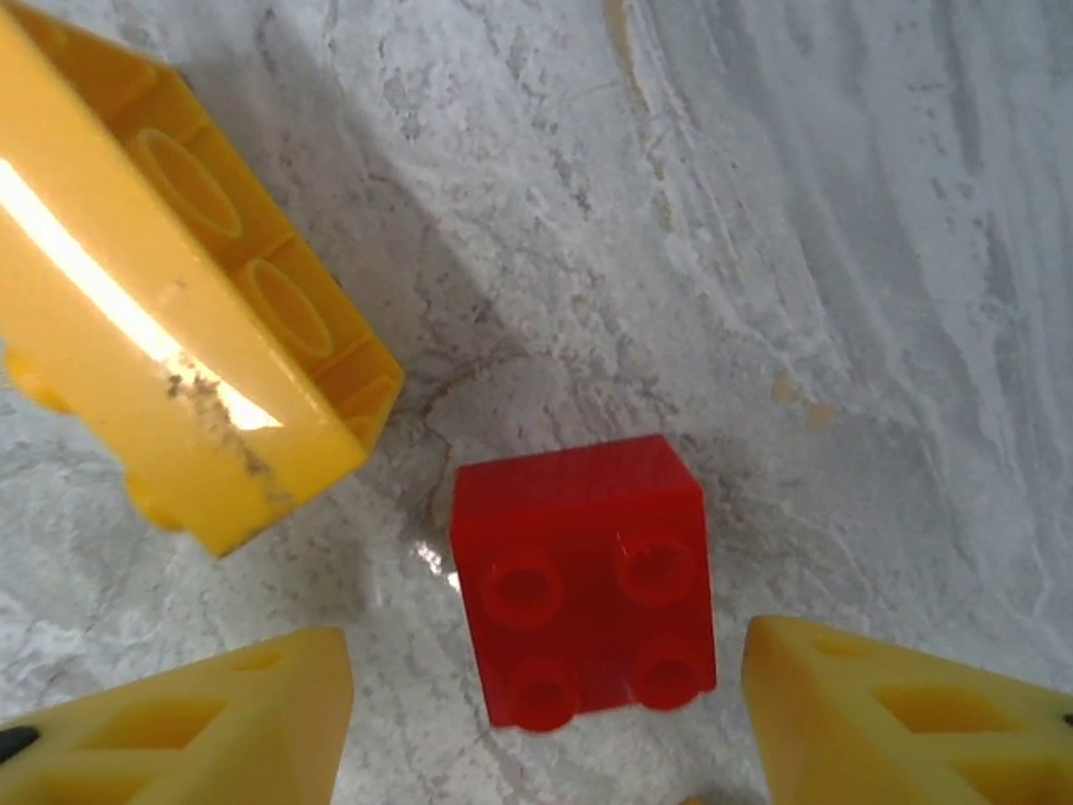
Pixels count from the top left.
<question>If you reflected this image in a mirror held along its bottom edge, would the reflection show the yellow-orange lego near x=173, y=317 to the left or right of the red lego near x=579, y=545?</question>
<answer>Left</answer>
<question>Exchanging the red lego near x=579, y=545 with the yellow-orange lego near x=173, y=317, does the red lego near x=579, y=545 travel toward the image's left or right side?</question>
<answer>Left</answer>
